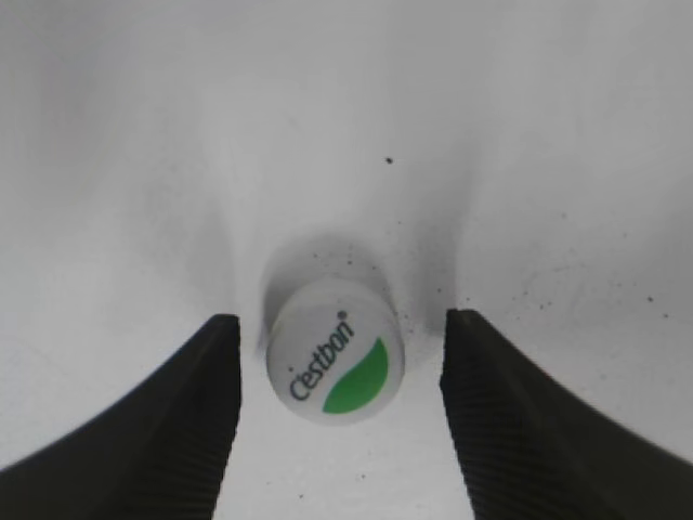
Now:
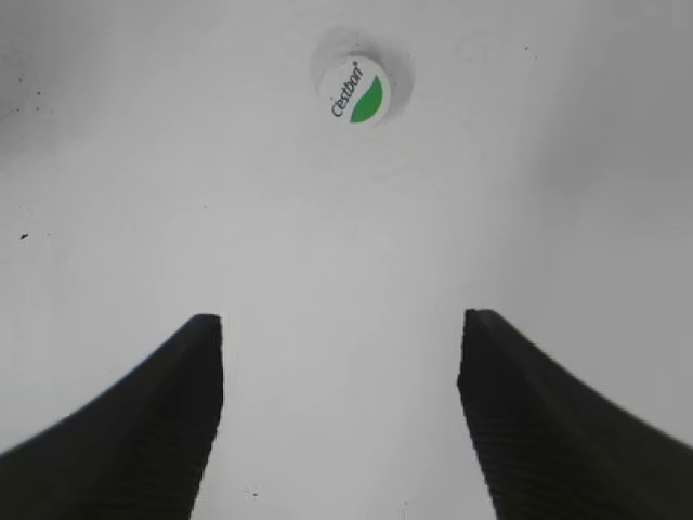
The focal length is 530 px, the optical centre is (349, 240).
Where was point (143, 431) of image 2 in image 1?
on the gripper
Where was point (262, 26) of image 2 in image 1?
[170, 218]
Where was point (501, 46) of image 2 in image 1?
[616, 295]
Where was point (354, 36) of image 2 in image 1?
[344, 251]
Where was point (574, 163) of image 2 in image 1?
out of view
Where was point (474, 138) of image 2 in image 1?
hidden
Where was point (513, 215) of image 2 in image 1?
out of view
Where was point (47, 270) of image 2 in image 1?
out of view
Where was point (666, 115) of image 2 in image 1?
out of view
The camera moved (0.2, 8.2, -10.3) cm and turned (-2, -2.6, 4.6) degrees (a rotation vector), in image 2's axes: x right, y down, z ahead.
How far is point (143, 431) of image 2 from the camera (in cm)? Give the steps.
Match in image 1: it moves with the camera, so can't triangulate
Depth ~ 7.7 cm
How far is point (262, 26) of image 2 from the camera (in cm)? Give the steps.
Match in image 1: (170, 218)
Lens distortion: small
Corrected for the turn = (170, 218) rotated by (2, 2.6, -4.6) degrees = (194, 213)
Parallax in y = 213 - 26 = 187 px
Pixels from centre = 213 - 240 = -27 px
Depth = (focal length * move down - pixels from centre * move ahead) / parallax = (530 * 8.2 - (-27) * (-10.3)) / 187 = (4346 - 278.1) / 187 = 4067.9 / 187 = 21.8 cm
